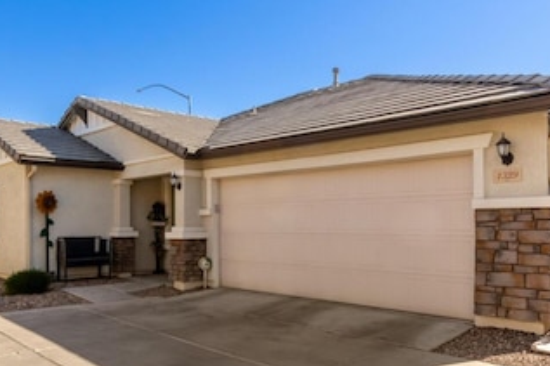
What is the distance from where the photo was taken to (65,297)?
9266mm

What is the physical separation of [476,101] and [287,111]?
5.59 meters

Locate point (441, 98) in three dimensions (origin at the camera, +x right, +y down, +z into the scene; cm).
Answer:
(243, -124, 801)

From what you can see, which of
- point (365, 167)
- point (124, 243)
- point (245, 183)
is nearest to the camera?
point (365, 167)

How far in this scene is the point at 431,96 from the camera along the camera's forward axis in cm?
838

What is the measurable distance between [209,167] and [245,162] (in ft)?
3.67

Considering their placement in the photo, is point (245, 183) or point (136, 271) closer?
point (245, 183)

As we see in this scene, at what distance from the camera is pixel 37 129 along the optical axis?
1367cm

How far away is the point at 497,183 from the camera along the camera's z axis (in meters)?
6.95

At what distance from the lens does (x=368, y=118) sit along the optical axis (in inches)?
319

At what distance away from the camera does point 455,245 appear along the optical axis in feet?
24.0

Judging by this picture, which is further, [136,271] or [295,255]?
[136,271]

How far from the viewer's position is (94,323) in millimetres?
7146

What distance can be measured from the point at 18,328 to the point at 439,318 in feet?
20.2

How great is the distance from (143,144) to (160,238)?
2.83m

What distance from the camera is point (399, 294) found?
7760 mm

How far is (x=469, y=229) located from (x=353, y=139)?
225 cm

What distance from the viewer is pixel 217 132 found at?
41.9 feet

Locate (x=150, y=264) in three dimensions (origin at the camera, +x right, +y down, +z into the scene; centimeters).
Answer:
(-349, 227, 1300)

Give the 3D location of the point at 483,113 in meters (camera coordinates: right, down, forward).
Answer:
(2.57, -0.84, 6.81)

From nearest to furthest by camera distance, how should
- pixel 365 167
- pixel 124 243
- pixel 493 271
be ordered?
pixel 493 271 < pixel 365 167 < pixel 124 243

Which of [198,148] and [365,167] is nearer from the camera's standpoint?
[365,167]

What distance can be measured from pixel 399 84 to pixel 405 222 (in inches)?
151
